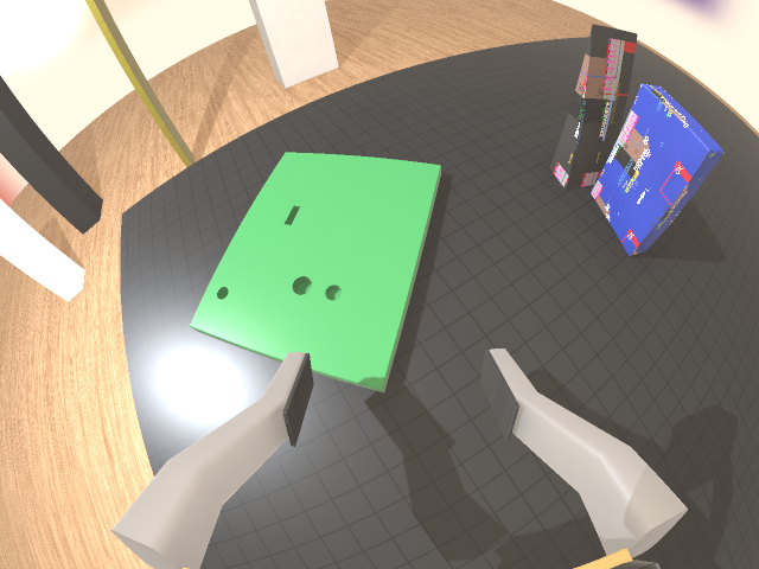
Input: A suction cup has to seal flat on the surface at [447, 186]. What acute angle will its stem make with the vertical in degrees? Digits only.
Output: 0
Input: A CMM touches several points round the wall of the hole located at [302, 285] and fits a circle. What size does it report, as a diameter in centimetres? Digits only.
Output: 1.2
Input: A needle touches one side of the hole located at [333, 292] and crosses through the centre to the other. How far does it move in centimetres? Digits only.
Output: 0.9
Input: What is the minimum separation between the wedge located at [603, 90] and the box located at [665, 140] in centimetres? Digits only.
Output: 0.8
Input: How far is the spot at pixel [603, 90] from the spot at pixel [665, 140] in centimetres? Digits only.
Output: 5.4
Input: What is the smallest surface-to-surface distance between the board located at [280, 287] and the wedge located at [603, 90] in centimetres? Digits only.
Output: 8.7
